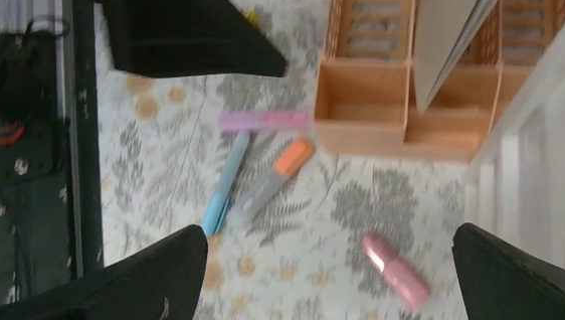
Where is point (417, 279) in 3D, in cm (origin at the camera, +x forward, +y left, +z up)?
(40.2, -13.0, -11.5)

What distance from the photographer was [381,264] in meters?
0.41

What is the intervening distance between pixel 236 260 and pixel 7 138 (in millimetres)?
319

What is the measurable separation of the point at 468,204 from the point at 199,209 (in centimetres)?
28.3

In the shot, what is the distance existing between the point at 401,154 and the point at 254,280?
0.651ft

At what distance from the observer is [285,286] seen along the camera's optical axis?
43.7 centimetres

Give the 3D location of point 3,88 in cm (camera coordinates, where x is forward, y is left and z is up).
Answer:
(50.6, 29.9, 7.7)

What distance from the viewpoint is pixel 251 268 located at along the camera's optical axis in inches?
17.73

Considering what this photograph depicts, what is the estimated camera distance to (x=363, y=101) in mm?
469

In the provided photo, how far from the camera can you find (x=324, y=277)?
16.99 inches

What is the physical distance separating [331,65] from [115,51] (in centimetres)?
23.4

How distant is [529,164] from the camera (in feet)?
0.90

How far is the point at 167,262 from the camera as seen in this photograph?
0.383ft

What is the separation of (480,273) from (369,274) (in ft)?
1.05

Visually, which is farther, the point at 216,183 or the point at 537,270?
the point at 216,183

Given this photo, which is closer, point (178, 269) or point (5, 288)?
point (178, 269)

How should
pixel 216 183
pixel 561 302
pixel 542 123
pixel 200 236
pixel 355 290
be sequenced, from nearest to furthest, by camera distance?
pixel 561 302, pixel 200 236, pixel 542 123, pixel 355 290, pixel 216 183

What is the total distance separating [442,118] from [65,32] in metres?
0.48

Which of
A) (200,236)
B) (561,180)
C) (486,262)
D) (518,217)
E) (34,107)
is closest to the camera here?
(486,262)

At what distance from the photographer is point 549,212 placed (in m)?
0.22

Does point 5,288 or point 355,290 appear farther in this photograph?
point 5,288

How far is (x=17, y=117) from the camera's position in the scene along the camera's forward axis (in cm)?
54.2

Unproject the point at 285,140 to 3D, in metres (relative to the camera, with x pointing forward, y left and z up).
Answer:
(0.488, -0.004, 0.021)
